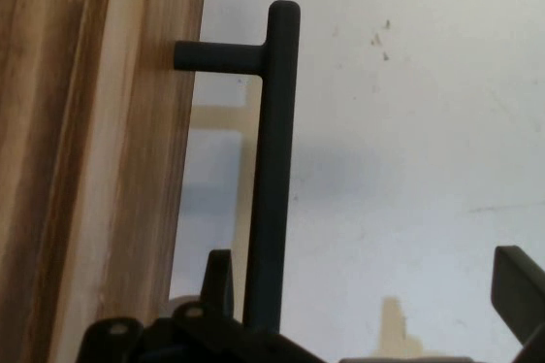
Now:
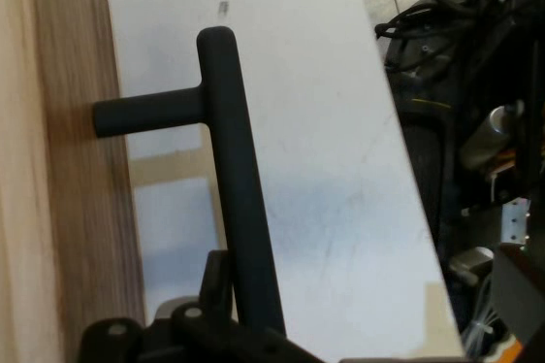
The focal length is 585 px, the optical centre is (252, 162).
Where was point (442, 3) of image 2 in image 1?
out of view
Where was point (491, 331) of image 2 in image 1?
out of view
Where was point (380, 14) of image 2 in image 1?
out of view
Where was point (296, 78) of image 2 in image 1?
out of view
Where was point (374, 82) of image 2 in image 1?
out of view
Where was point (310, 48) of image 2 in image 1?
out of view
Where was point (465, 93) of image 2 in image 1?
out of view
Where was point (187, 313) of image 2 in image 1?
on the gripper
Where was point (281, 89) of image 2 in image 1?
out of view
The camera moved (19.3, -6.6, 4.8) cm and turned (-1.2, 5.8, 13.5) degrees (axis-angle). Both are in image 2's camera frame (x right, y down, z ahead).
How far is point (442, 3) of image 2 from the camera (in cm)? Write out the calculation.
Same point in image 1: out of view, so can't triangulate
Depth ≈ 70.9 cm
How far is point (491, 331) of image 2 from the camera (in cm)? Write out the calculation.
Same point in image 1: out of view, so can't triangulate
Depth ≈ 58.2 cm
